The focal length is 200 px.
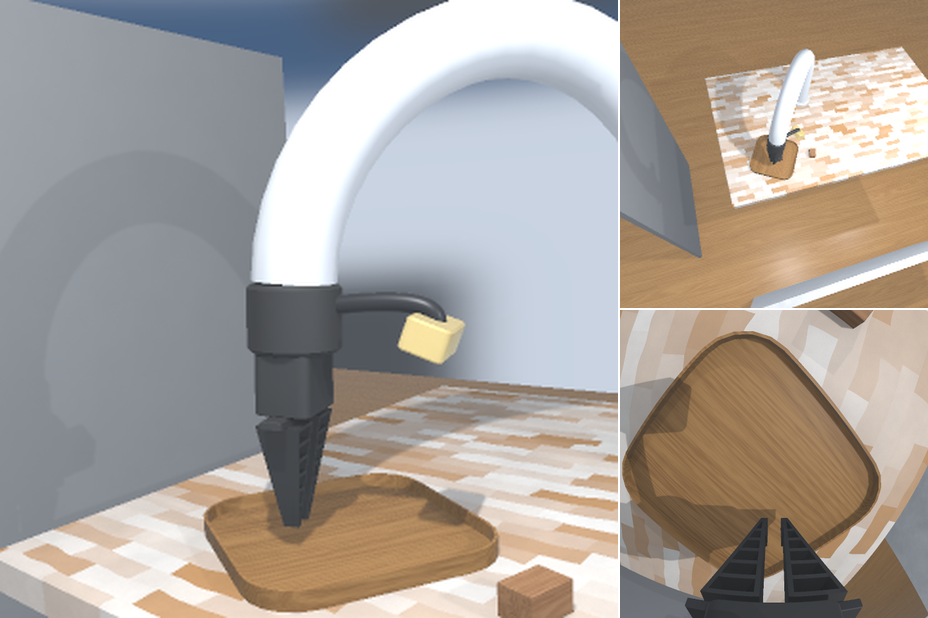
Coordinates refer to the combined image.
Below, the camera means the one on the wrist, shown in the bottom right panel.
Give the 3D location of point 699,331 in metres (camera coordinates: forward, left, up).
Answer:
(0.118, 0.055, 0.100)

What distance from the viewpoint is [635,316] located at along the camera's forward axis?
10.7cm

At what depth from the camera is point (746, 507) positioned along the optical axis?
0.170 meters

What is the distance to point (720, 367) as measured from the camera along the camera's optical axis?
0.417 ft

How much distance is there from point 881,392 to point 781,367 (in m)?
0.082

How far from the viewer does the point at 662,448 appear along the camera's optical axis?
0.149 meters

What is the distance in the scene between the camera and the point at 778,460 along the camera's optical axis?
15.4 centimetres

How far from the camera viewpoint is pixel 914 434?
0.149m

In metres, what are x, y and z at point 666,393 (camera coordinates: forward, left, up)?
(0.122, 0.078, 0.051)

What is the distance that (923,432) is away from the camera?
0.148 meters

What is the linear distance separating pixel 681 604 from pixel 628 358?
1.966ft

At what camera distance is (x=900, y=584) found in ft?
5.534

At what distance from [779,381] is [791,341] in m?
0.033

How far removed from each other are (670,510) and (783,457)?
122mm

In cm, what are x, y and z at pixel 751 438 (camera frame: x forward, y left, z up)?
(14.7, 1.7, 1.9)

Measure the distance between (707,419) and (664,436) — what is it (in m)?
0.041

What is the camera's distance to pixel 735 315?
11.5 cm
